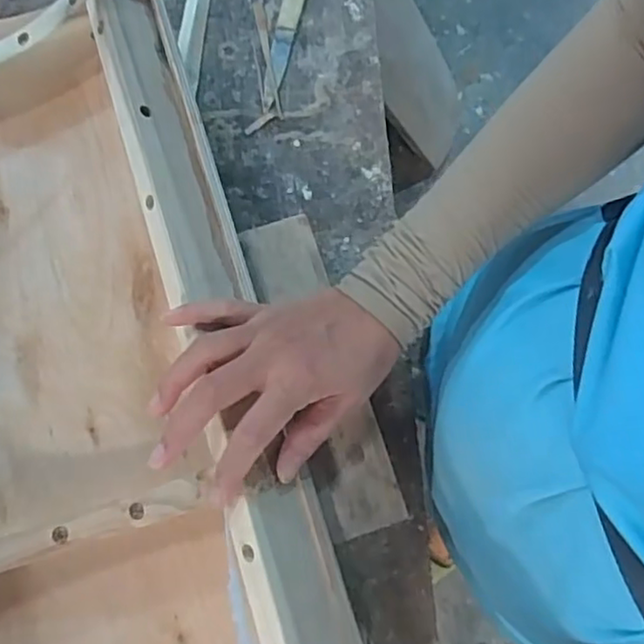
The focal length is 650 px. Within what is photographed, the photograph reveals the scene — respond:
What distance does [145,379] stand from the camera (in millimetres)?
449

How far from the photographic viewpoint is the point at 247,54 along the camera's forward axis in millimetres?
537

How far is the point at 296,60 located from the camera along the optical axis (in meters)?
0.537

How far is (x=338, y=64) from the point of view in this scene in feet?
1.758

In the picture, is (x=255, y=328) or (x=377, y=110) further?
(x=377, y=110)

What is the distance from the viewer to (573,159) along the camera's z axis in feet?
1.207

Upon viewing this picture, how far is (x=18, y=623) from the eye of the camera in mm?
418

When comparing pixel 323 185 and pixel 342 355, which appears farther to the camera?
pixel 323 185

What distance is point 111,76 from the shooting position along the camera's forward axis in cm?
41.7

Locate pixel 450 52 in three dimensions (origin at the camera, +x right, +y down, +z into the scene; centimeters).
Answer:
(29.6, -62.6, 149.9)

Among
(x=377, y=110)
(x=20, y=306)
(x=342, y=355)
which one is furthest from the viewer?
(x=377, y=110)

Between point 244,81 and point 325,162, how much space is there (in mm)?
100

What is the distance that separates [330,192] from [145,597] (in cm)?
31.7

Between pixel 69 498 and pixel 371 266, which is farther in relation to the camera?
pixel 69 498

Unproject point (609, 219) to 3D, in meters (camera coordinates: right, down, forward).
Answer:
(0.159, -0.058, 0.364)

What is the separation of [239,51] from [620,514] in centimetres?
44.9

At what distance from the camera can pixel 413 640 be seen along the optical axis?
44.0 centimetres

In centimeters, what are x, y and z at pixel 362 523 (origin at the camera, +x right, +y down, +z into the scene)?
(2.4, 12.0, 39.6)

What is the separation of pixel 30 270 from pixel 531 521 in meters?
0.378

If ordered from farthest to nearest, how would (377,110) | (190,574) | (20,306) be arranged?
(377,110)
(20,306)
(190,574)

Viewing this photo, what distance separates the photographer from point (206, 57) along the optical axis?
53.5 centimetres

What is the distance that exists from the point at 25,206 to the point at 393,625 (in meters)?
0.399

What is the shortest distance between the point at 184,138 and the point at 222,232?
0.230 feet
